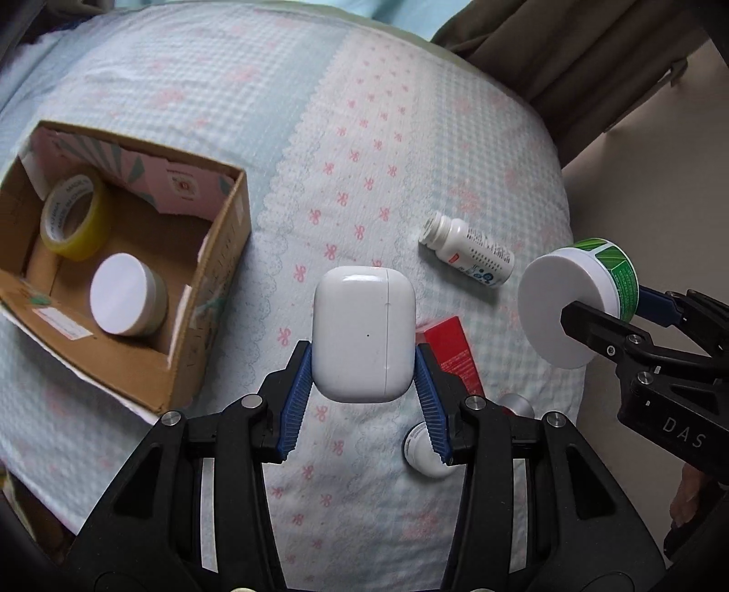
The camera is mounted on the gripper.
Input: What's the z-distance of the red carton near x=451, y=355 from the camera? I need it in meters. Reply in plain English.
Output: The red carton near x=451, y=355 sits 0.244 meters from the camera.
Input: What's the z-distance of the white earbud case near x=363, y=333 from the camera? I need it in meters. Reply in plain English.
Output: The white earbud case near x=363, y=333 sits 0.107 meters from the camera.
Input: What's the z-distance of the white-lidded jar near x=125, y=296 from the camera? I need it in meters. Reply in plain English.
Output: The white-lidded jar near x=125, y=296 sits 0.167 meters from the camera.
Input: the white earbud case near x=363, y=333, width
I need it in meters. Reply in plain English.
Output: The breadth of the white earbud case near x=363, y=333 is about 0.041 meters.
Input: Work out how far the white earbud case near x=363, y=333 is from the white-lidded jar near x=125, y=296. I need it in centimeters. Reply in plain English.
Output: The segment joining the white earbud case near x=363, y=333 and the white-lidded jar near x=125, y=296 has a length of 20.3 centimeters.
